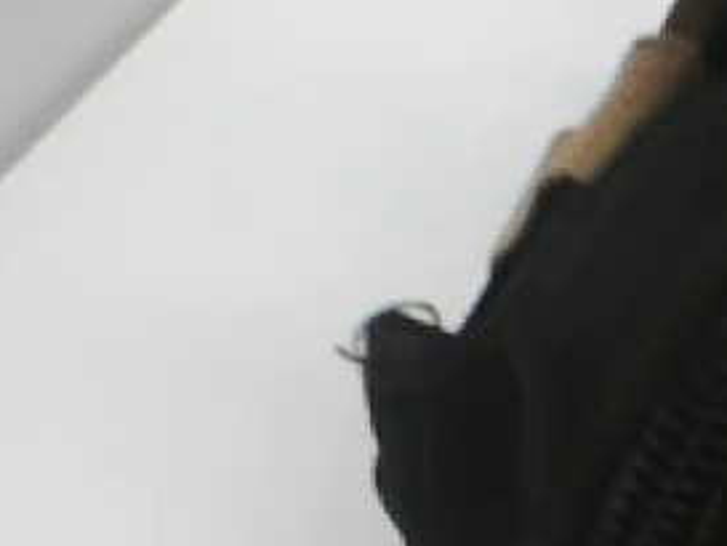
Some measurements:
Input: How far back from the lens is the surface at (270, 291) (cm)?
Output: The depth is 43.4 centimetres.
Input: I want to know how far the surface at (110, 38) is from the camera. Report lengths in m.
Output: It's 0.577 metres away.
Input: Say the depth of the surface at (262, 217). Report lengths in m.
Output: I'd say 0.459 metres.
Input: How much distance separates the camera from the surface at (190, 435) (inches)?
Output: Estimated at 16.0 inches.
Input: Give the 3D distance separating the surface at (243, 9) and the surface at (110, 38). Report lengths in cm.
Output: ~6.3 centimetres
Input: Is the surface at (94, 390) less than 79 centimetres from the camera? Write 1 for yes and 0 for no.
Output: 1
